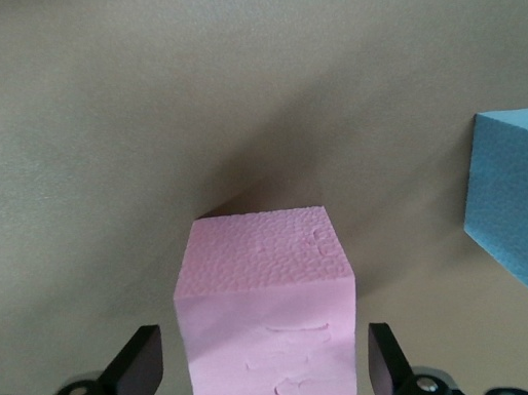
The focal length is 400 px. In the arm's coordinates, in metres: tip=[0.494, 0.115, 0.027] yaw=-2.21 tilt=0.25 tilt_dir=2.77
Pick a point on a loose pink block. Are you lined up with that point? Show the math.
Loose pink block: at (265, 321)
Where the gripper would land: (265, 334)
Gap right in the picture: about 0.001 m
Gap up in the picture: about 0.028 m
Picture right, in the arm's axes = (cos(yaw), sin(yaw)) = (cos(-2.21), sin(-2.21)) = (-0.597, -0.803)
Picture up, in the arm's axes = (-sin(yaw), cos(yaw)) = (0.803, -0.597)
Move = gap right * picture right + gap up * picture up = 0.001 * (-0.597, -0.803) + 0.028 * (0.803, -0.597) = (0.022, -0.018) m
Target = tip + move = (0.494, 0.115) + (0.022, -0.018) = (0.516, 0.097) m
Length of the move = sqrt(0.022^2 + (-0.018)^2) = 0.028 m
Lined up (within 0.02 m)? 0.028 >= 0.02, so no
